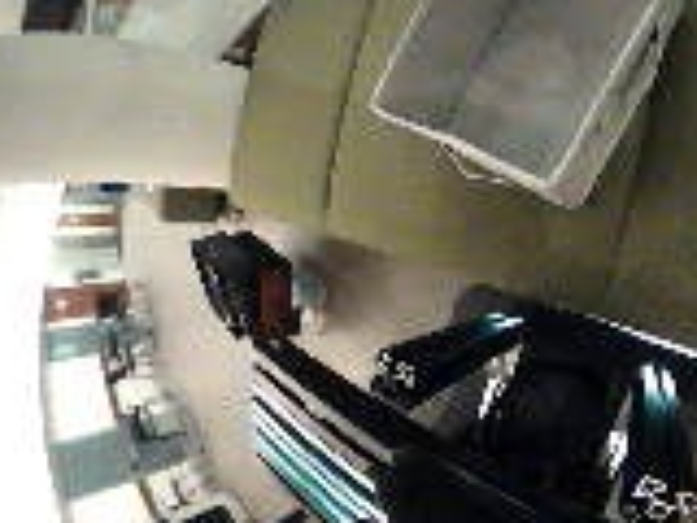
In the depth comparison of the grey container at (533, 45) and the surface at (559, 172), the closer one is the surface at (559, 172).
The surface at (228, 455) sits 2.945 m from the camera.
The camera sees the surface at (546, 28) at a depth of 0.350 m.
